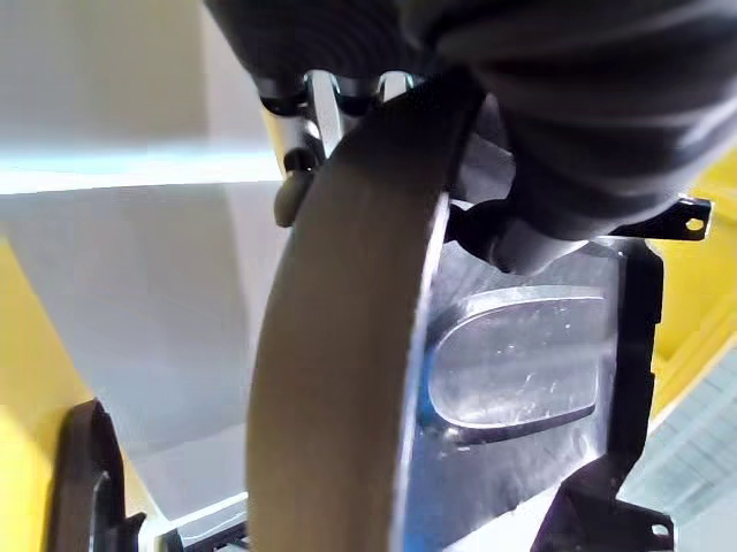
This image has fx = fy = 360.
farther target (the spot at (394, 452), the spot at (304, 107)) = the spot at (304, 107)
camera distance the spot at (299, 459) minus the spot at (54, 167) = -53.3 centimeters
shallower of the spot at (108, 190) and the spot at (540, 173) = the spot at (540, 173)
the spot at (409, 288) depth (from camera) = 6.6 centimeters
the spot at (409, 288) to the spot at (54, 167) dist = 80.0 centimeters
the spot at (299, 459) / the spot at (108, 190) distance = 77.9 centimeters
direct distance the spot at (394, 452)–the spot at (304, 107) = 9.0 centimeters
